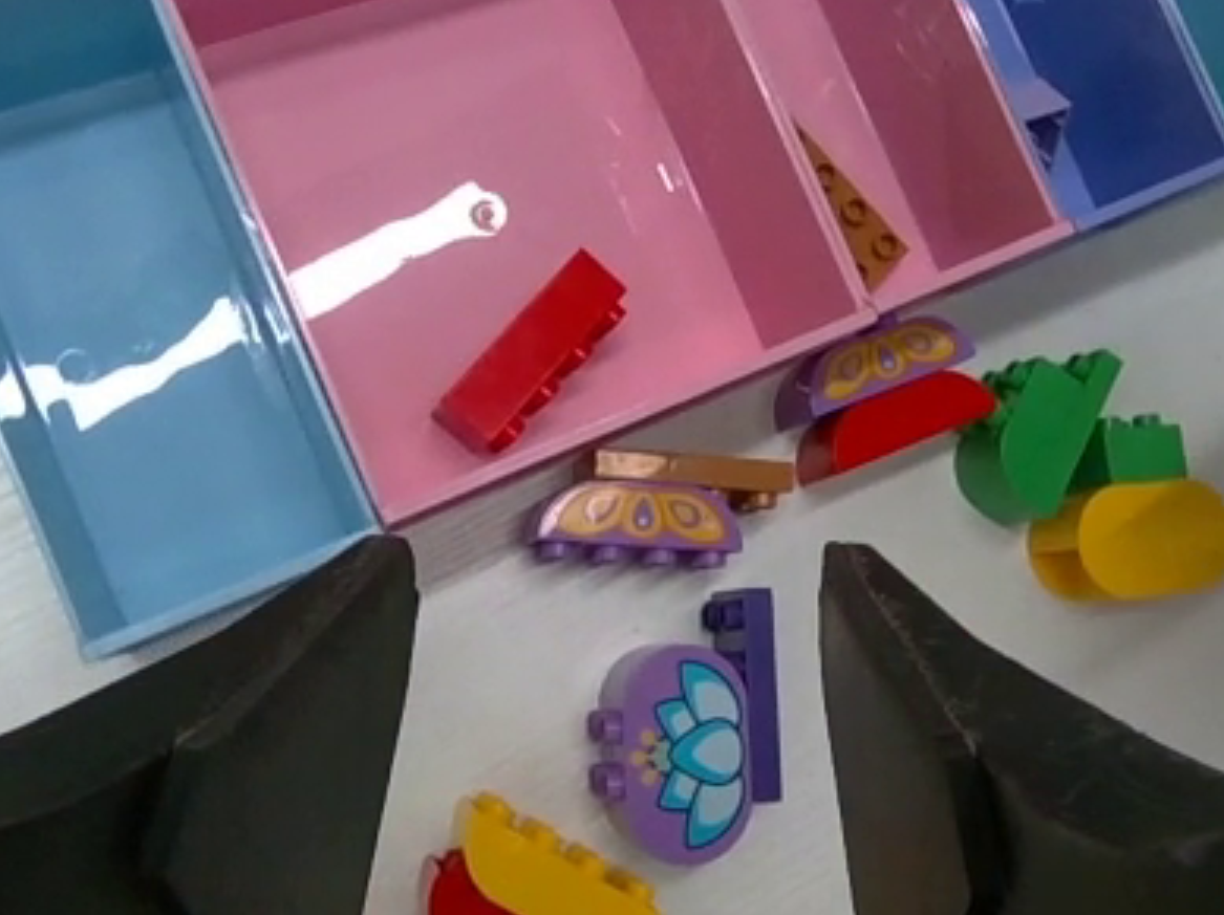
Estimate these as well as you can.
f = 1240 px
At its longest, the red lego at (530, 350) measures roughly 0.068 meters.
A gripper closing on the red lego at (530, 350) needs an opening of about 0.023 meters.
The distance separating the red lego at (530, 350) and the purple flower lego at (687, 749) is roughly 0.126 meters.
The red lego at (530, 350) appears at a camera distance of 0.366 meters.
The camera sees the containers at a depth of 0.373 meters.
